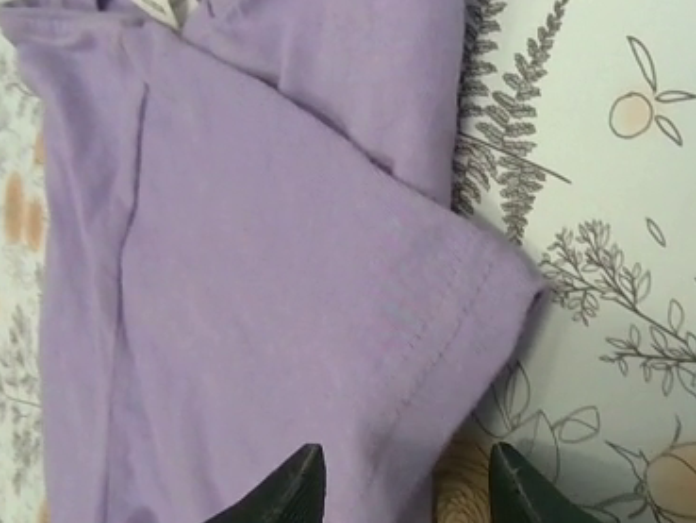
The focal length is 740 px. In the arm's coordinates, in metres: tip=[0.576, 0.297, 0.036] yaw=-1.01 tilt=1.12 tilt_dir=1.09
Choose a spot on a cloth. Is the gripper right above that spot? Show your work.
Cloth: pixel (268, 284)
Going straight down, the gripper lands at: (433, 455)
Error right in the image ≈ -0.060 m
Error up in the image ≈ 0.041 m
Image right, in the arm's axes = (cos(yaw), sin(yaw)) = (cos(-1.01), sin(-1.01)) = (0.532, -0.847)
Image up, in the arm's axes = (-sin(yaw), cos(yaw)) = (0.847, 0.532)
Move = error right · image right + error up · image up = -0.060 · (0.532, -0.847) + 0.041 · (0.847, 0.532) = (0.003, 0.073) m
New position = tip + move = (0.576, 0.297) + (0.003, 0.073) = (0.579, 0.370) m
Distance to move = √(0.003² + 0.073²) = 0.073 m
Lined up (within 0.02 m)? 0.073 ≥ 0.02, so no
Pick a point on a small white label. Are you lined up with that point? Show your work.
Small white label: pixel (168, 4)
Going straight down, the gripper lands at: (433, 455)
Error right in the image ≈ -0.110 m
Error up in the image ≈ 0.134 m
Image right, in the arm's axes = (cos(yaw), sin(yaw)) = (cos(-1.01), sin(-1.01)) = (0.532, -0.847)
Image up, in the arm's axes = (-sin(yaw), cos(yaw)) = (0.847, 0.532)
Move = error right · image right + error up · image up = -0.110 · (0.532, -0.847) + 0.134 · (0.847, 0.532) = (0.055, 0.164) m
New position = tip + move = (0.576, 0.297) + (0.055, 0.164) = (0.631, 0.461) m
Distance to move = √(0.055² + 0.164²) = 0.173 m
Lined up (within 0.02 m)? 0.173 ≥ 0.02, so no
